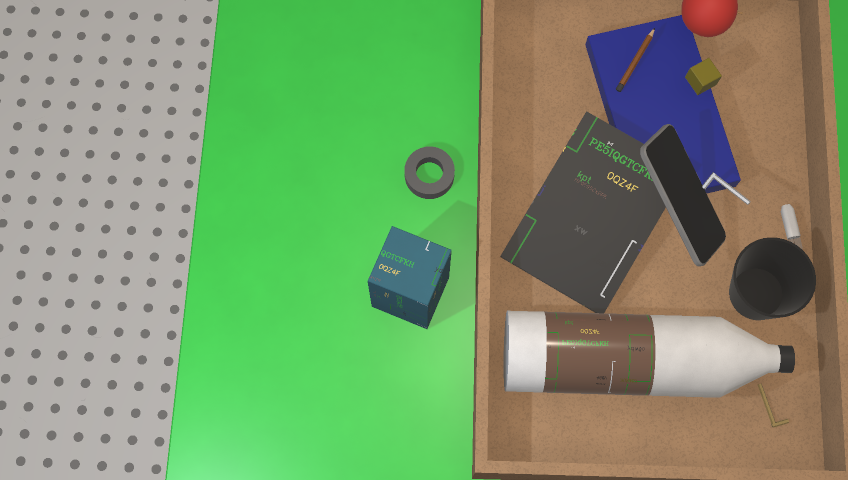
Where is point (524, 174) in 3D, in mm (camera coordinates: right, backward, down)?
(118, -1485, -77)

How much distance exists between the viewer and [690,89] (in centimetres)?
148.6

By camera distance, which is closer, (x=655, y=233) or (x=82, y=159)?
(x=655, y=233)

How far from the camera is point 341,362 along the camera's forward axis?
56.20 inches

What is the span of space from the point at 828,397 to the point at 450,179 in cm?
48.5

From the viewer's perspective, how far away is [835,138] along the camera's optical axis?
142.2cm

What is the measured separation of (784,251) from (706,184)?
114 mm

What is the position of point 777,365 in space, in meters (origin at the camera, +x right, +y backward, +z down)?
(0.382, -1.369, 0.136)

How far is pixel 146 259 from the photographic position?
2.16m

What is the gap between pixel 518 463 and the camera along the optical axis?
132.4 centimetres

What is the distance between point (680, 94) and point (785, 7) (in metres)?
0.19

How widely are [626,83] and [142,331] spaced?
1016 mm

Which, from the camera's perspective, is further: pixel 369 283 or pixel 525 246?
pixel 525 246

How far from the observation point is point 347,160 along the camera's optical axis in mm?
1492

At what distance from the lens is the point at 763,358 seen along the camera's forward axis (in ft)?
4.47

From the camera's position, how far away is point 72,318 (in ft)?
7.01

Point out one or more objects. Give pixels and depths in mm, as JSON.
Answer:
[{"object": "box", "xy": [409, 277], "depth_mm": 1327}, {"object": "pencil", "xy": [635, 61], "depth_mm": 1482}]

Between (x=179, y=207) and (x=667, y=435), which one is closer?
(x=667, y=435)
